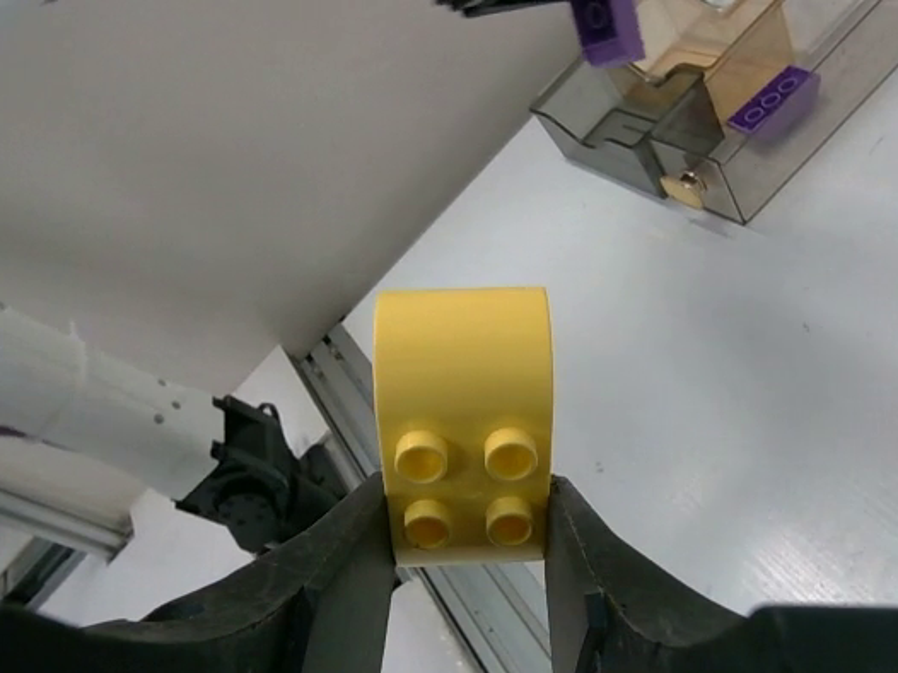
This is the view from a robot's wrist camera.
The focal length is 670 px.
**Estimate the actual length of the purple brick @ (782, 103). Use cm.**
6.2 centimetres.

